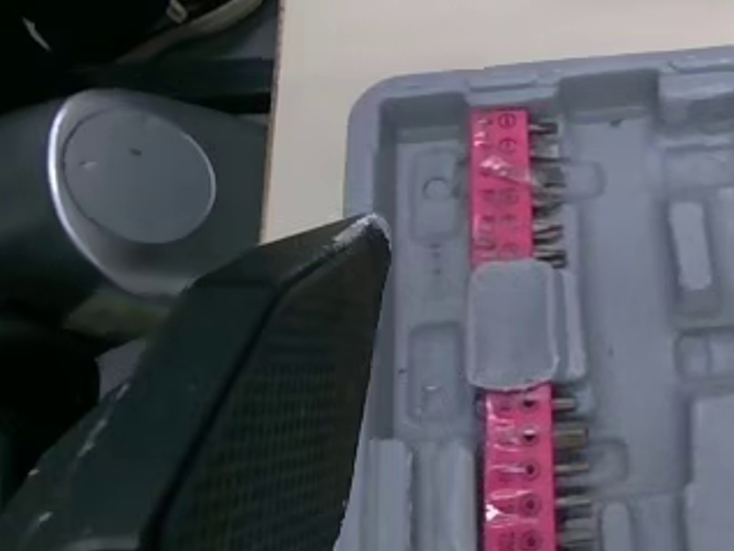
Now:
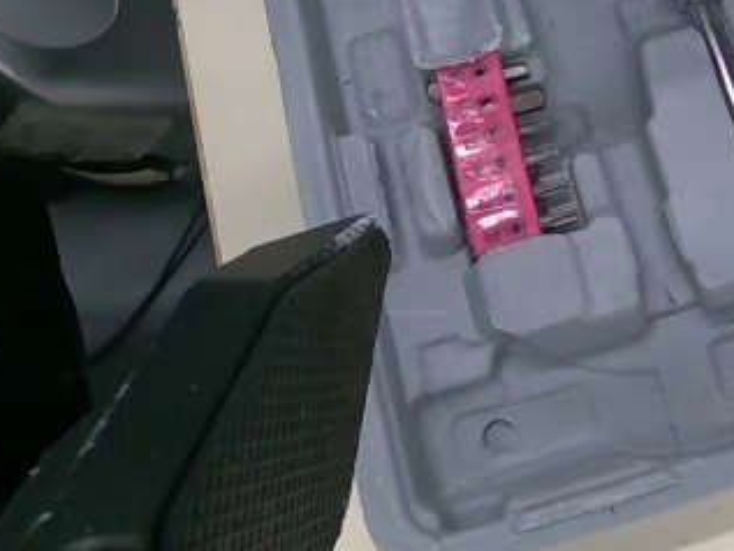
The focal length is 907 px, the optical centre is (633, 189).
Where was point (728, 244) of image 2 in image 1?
out of view
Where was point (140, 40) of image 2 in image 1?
[226, 235]
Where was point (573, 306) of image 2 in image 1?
out of view
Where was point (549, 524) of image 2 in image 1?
out of view
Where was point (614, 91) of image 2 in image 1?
[658, 443]
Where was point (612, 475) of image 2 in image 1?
out of view
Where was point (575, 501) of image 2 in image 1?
out of view
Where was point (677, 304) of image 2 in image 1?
out of view
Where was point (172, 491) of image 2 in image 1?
on the gripper
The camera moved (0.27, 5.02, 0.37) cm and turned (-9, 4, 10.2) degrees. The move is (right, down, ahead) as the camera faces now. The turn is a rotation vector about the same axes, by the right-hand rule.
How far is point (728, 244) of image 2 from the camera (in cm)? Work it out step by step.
Match in image 1: out of view, so can't triangulate
Depth ≈ 20.6 cm
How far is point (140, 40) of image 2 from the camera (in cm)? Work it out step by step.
Match in image 1: (226, 235)
Lens distortion: small
Corrected for the turn = (226, 235) rotated by (9, -4, -10.2) degrees = (151, 172)
Shift in y = 172 − 40 = 132 px
Pixels from centre = 172 − 189 = -17 px
Depth = (focal length × move down − pixels from centre × move ahead) ÷ shift = (907 × 5.02 − (-17) × 0.37) ÷ 132 = (4553.14 − (-6.29)) ÷ 132 = 4559.43 ÷ 132 = 34.5 cm
